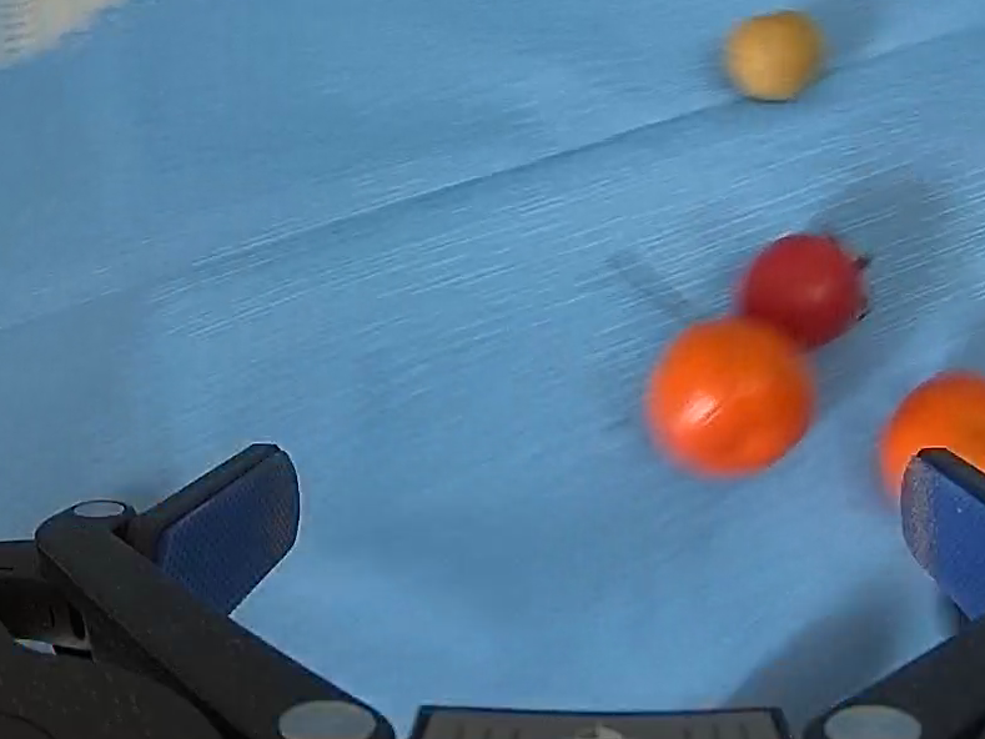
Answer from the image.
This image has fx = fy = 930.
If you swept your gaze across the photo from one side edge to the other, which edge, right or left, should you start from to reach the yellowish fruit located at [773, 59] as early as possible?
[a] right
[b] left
a
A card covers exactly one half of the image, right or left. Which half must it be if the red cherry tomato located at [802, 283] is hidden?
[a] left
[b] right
b
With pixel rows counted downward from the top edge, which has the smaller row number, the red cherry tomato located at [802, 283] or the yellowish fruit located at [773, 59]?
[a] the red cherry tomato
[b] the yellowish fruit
b
